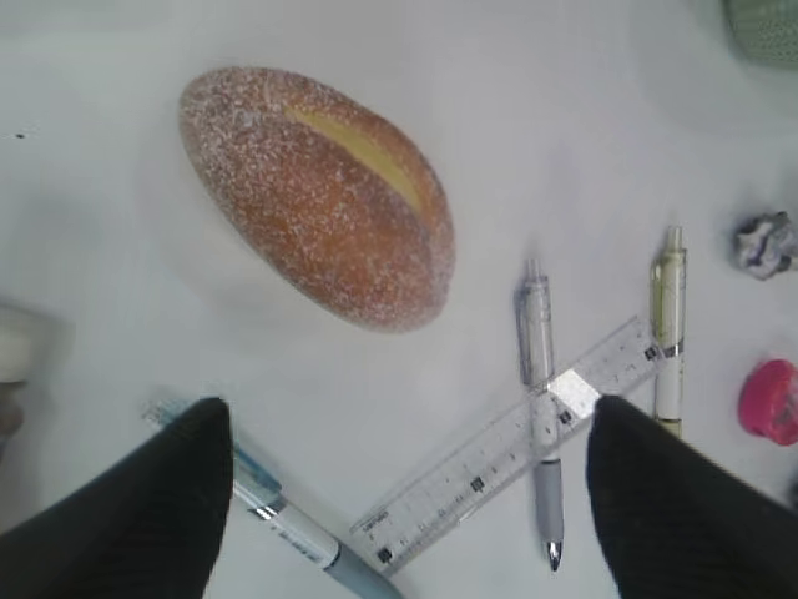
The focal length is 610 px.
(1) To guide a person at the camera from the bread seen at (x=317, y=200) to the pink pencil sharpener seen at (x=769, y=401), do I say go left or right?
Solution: Right
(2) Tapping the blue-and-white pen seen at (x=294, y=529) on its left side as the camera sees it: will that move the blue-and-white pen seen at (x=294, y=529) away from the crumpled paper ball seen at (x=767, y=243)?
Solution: No
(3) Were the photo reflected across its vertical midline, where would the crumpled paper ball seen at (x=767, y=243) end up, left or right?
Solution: Left
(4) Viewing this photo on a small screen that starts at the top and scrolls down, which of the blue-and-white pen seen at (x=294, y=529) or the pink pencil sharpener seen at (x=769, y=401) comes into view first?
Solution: The pink pencil sharpener
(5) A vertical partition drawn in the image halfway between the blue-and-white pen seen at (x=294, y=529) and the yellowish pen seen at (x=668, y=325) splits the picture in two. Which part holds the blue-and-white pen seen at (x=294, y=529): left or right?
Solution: Left
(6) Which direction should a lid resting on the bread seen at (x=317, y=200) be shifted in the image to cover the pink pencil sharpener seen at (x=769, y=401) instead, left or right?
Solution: Right
